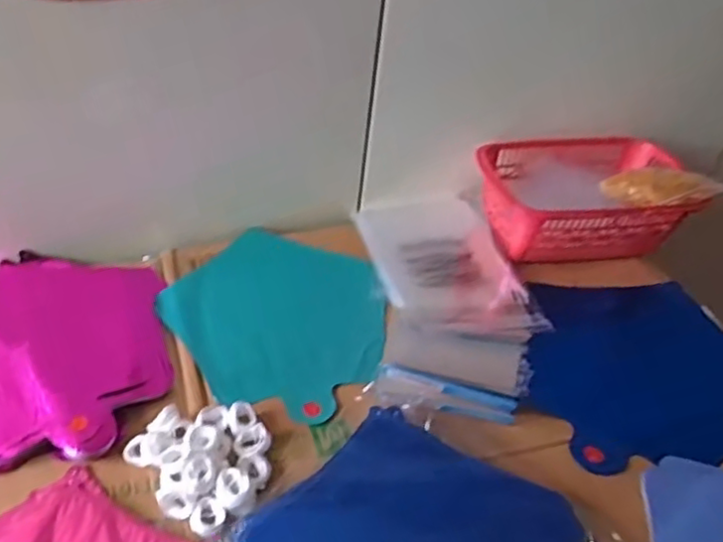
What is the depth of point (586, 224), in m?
0.654
